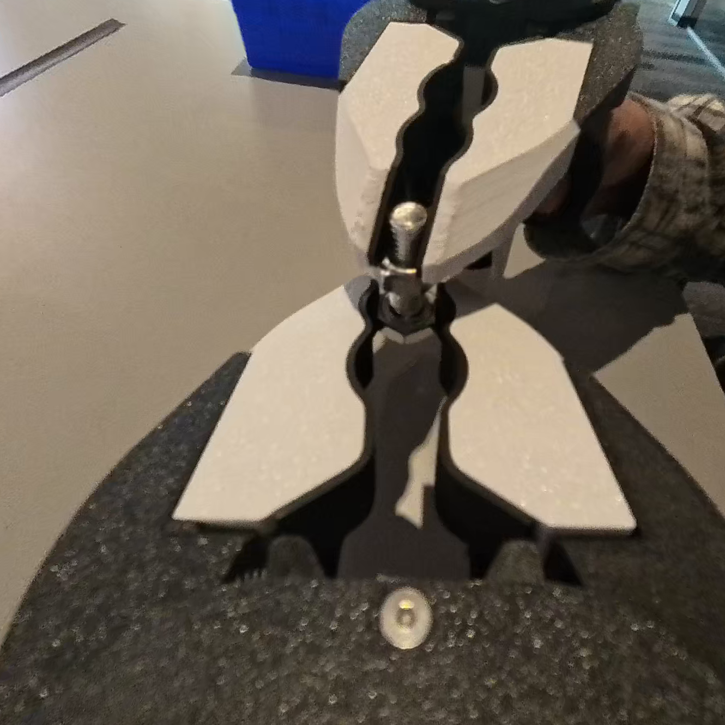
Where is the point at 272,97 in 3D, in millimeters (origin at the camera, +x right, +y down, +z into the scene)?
(-86, -270, 425)

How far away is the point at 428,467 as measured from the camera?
0.693 ft

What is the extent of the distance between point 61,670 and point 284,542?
2.5 centimetres

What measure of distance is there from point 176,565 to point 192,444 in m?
0.02

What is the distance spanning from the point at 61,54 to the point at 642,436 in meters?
0.63

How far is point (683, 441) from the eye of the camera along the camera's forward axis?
0.22 meters

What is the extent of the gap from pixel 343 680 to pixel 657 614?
0.04m

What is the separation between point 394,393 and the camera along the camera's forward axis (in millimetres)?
234

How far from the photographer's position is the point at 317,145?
0.37 metres

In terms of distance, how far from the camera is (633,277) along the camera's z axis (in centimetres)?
28.6

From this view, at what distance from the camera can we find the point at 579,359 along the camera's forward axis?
24.6 cm

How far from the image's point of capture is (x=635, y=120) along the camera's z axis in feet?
0.58

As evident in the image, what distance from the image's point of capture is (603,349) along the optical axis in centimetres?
25.0

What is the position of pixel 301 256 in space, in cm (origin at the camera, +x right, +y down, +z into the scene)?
(-3.8, -7.4, 29.3)

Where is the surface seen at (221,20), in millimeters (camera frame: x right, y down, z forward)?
(-178, -447, 544)

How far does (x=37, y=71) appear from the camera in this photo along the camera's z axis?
44.0cm
